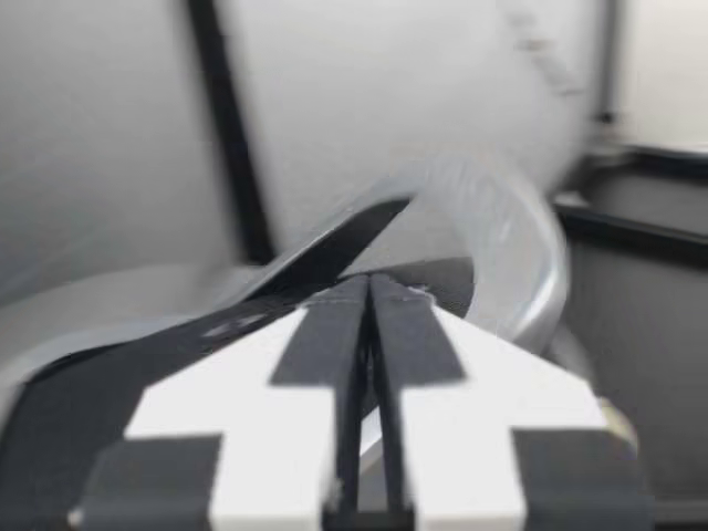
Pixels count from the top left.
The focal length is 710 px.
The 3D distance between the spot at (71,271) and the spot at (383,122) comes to 224 mm.
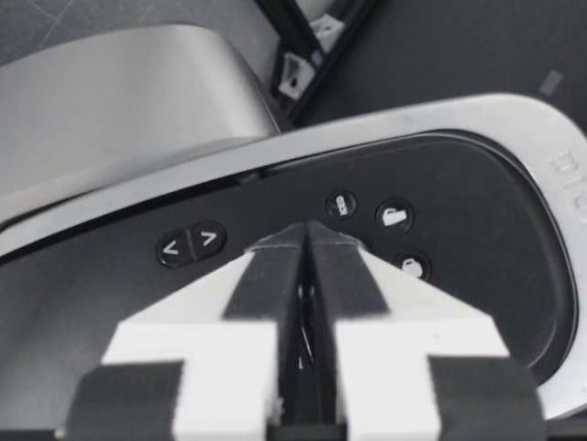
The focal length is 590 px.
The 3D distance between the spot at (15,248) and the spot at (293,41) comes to 296 mm.
